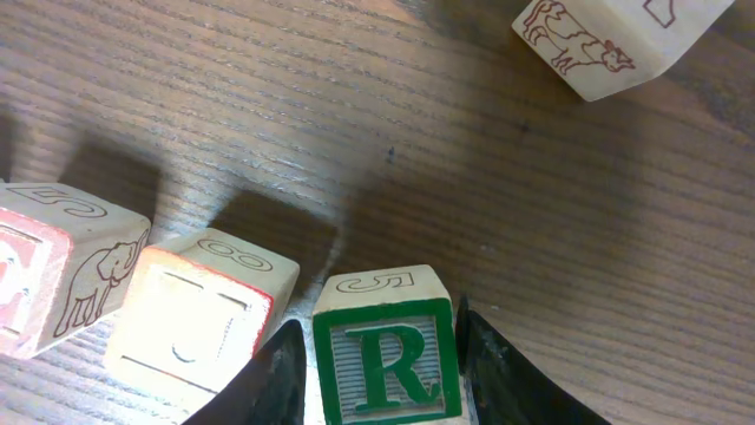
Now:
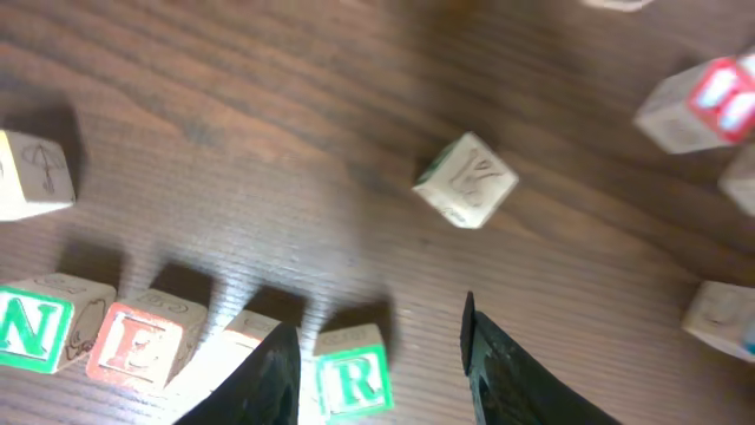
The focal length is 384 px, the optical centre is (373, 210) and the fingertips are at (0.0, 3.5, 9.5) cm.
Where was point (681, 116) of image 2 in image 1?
out of view
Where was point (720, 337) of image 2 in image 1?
out of view
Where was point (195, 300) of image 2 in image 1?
[125, 204]
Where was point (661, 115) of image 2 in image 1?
out of view
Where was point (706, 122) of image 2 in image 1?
out of view
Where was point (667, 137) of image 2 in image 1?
out of view
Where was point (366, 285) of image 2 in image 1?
[415, 197]
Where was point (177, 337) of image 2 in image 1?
[61, 253]
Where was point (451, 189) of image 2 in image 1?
out of view
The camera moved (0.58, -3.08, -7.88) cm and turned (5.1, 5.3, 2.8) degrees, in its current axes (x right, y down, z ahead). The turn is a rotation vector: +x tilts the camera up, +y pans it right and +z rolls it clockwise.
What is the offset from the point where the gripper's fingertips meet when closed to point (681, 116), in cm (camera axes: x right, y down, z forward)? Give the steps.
Match in image 1: out of view, so can't triangulate
Estimated depth ≈ 17.9 cm
Right of the camera ≈ 14.6 cm
Down from the camera ≈ -4.4 cm
From the fingertips = (right, down, depth) - fingertips = (14.6, -4.4, 17.9) - (0.0, 3.5, 9.5) = (14.6, -7.9, 8.4) cm
Between the fingers? no
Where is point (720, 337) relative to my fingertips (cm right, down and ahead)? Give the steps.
Match in image 1: out of view, so can't triangulate
Estimated depth ≈ 18.5 cm
Right of the camera ≈ 16.9 cm
Down from the camera ≈ 6.2 cm
From the fingertips = (right, down, depth) - fingertips = (16.9, 6.2, 18.5) - (0.0, 3.5, 9.5) = (16.9, 2.7, 9.0) cm
Between the fingers? no
